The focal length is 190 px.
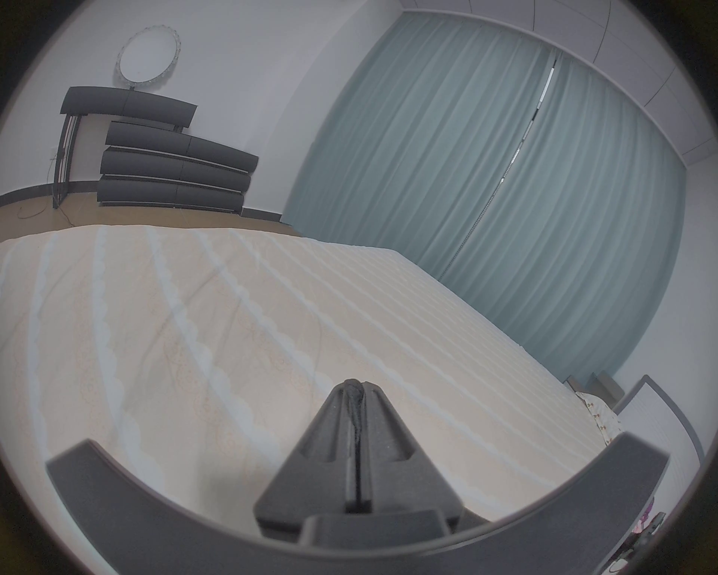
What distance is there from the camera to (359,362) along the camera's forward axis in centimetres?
21.2

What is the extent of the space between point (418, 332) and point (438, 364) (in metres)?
0.077

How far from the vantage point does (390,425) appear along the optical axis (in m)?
0.064

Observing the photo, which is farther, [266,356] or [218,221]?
[218,221]

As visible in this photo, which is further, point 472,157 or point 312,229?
point 312,229

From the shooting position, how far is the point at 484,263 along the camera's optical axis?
1.128 meters

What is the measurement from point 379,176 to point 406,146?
30.8 centimetres

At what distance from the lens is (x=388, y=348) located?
0.865ft

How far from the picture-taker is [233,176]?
1297 millimetres

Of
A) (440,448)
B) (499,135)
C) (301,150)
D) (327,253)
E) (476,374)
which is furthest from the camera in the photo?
(301,150)

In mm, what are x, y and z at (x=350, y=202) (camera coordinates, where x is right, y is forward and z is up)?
(-66, 1537, 710)

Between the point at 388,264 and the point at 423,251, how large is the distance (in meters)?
0.695

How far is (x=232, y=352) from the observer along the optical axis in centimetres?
14.1

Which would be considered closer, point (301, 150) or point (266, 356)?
point (266, 356)

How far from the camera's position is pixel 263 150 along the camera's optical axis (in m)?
1.343

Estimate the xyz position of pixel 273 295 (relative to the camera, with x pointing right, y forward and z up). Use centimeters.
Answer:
(-10.9, 23.4, -1.0)

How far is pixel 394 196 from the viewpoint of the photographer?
135.4 centimetres

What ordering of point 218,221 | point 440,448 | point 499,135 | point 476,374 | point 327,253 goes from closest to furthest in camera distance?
point 440,448 < point 476,374 < point 327,253 < point 499,135 < point 218,221

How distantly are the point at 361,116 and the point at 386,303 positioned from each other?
180.2 centimetres

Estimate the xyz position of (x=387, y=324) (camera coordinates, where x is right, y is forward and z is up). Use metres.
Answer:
(0.049, 0.323, -0.063)

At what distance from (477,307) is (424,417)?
1.245 meters

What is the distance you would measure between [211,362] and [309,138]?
2086 mm

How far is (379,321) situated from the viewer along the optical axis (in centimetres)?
31.6
